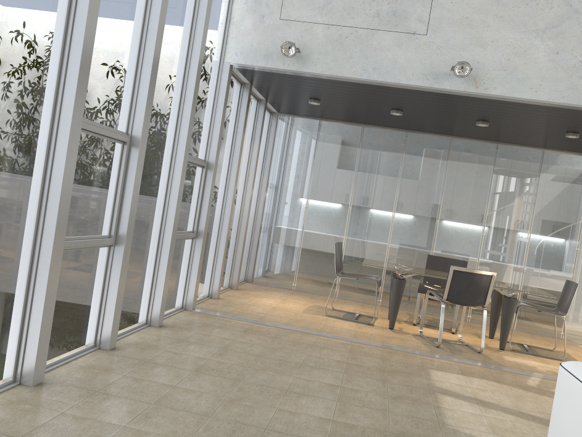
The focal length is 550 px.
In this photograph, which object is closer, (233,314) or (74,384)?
(74,384)

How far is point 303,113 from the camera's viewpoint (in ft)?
27.0

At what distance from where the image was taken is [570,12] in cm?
532

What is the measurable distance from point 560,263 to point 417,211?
2163 mm

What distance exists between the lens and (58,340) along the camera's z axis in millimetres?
3639

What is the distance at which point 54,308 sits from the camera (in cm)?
333

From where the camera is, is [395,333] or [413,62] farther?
[395,333]

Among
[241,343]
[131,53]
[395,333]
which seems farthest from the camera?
[395,333]

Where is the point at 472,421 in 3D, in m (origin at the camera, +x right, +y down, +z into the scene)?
(1.27, 1.41, 3.80)

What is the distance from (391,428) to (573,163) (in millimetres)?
6008

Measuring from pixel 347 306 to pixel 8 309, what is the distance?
5.38 metres

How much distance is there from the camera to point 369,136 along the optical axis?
838 centimetres

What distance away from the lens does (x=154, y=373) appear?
3777 mm

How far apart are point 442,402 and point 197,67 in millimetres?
3511

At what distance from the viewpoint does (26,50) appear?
2895 mm

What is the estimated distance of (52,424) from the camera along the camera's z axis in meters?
2.79

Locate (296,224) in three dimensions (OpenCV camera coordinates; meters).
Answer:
(0.09, 0.09, 8.52)

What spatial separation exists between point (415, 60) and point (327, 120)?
117 inches

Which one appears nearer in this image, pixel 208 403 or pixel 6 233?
pixel 6 233

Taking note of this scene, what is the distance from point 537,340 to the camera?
744 cm

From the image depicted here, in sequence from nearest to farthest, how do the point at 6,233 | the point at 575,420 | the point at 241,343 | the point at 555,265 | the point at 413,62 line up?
the point at 575,420 < the point at 6,233 < the point at 241,343 < the point at 413,62 < the point at 555,265

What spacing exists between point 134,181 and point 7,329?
1.41 metres

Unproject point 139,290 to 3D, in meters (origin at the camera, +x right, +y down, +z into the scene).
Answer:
(-1.32, 0.63, 4.79)
